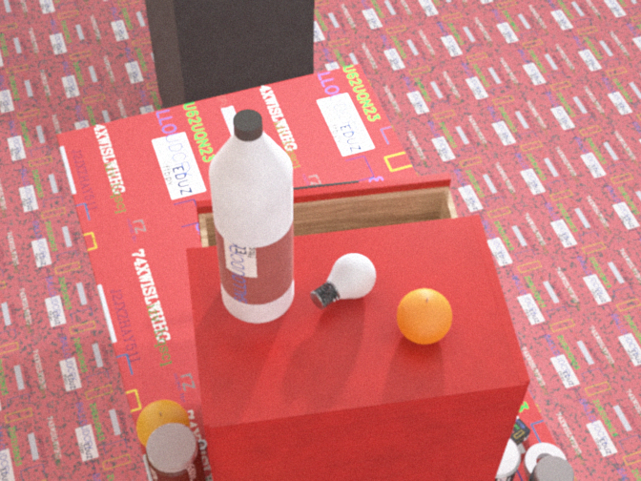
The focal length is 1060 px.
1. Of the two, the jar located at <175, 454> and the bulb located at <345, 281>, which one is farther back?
The jar
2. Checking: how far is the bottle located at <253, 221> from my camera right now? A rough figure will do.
About 112 cm
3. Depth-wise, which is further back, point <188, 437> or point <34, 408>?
Point <34, 408>
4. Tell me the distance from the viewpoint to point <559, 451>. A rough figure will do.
About 170 cm
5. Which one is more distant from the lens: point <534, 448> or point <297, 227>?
Point <534, 448>
